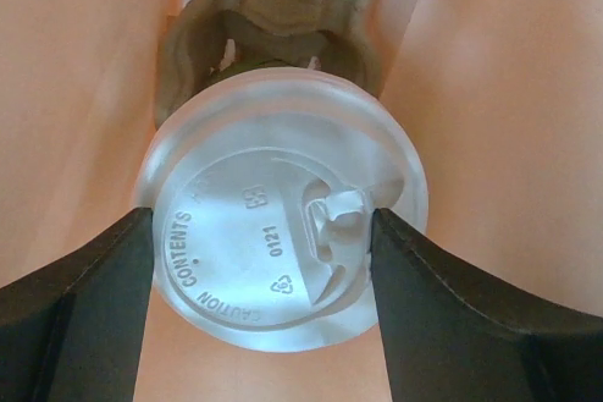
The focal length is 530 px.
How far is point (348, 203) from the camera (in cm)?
14.0
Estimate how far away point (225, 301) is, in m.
0.147
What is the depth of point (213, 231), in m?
0.141
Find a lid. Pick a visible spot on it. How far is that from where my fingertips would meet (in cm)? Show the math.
Where the fingertips would meet: pixel (267, 212), depth ≈ 14.9 cm
Lid: pixel (281, 155), depth ≈ 13.4 cm
Forward = object depth − fingertip depth = 13.4 − 14.9 = -1.5 cm
Right of the fingertips ≈ 0.4 cm
Down from the fingertips ≈ -1.6 cm
Straight-line distance = √(forward² + right² + down²) = √((-1.5)² + 0.4² + (-1.6)²) = 2.2 cm
